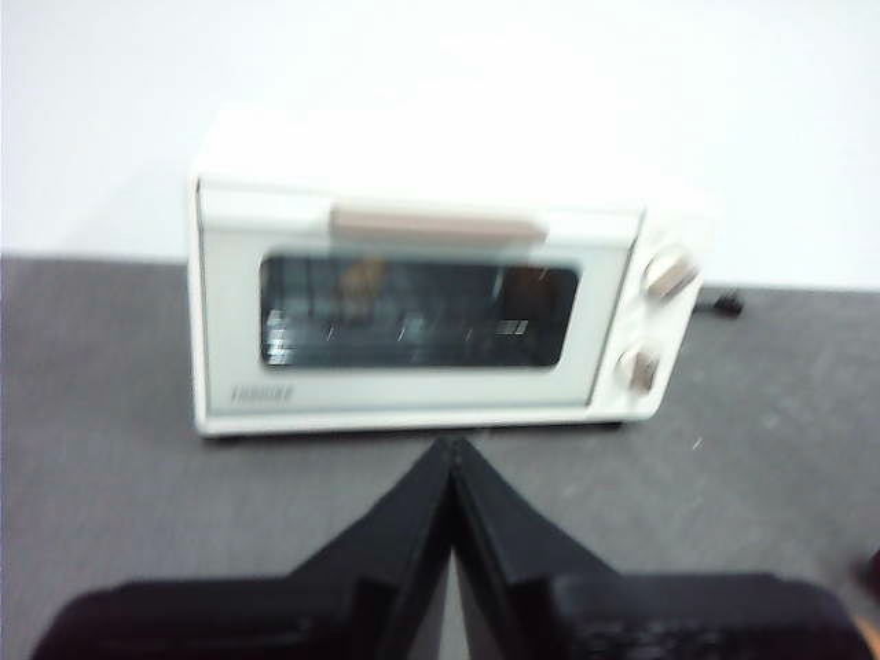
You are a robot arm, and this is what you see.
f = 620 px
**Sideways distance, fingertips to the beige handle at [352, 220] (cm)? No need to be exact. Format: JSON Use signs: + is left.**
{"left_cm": 6}

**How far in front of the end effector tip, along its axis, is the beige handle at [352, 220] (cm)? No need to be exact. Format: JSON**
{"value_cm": 27}

